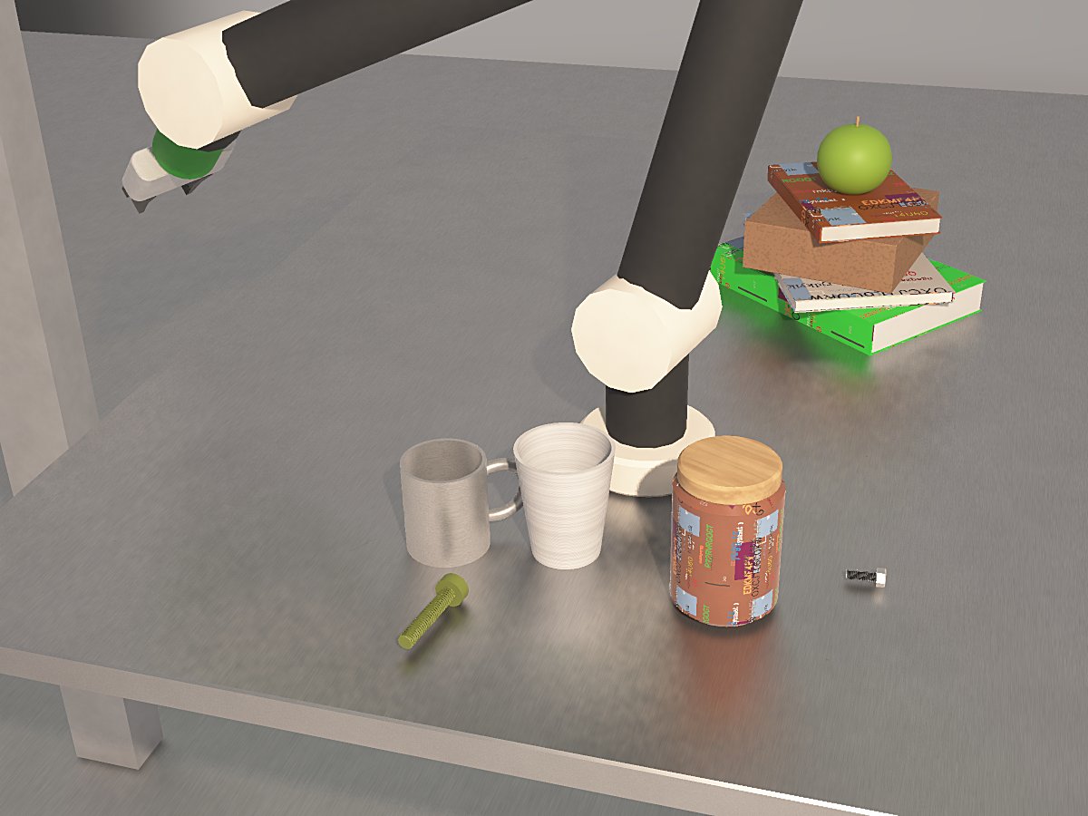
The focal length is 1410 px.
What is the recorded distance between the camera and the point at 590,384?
4.412ft

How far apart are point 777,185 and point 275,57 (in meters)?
0.62

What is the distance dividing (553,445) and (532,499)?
6.0cm

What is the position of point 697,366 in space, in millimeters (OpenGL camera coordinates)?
(149, 40, -1372)

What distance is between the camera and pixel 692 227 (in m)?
1.06

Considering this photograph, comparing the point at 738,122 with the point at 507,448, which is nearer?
the point at 738,122

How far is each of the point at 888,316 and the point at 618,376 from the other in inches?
14.90

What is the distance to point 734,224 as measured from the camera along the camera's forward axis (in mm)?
1691

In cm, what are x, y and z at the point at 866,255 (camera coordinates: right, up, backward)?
(31.7, 15.0, -139.0)

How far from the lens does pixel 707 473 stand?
975mm

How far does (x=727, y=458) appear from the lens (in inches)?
39.08

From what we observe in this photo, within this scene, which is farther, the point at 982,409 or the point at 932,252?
the point at 932,252

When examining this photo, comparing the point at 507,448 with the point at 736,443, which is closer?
the point at 736,443

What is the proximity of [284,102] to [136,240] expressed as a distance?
3056mm

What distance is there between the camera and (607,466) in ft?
3.44

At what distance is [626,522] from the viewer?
1.14m

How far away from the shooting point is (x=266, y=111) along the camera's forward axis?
3.798ft
